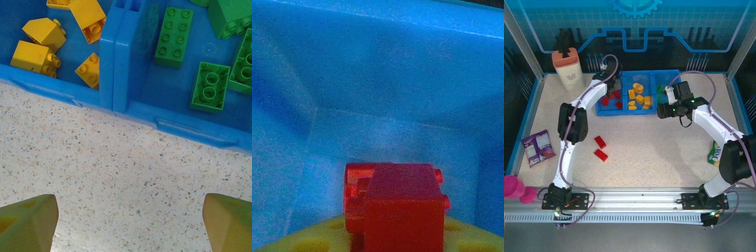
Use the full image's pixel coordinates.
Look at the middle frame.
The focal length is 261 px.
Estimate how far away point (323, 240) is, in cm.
7.0
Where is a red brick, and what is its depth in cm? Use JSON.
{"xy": [401, 230], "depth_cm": 6.0}
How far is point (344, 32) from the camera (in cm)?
10.3
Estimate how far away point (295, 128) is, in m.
0.162
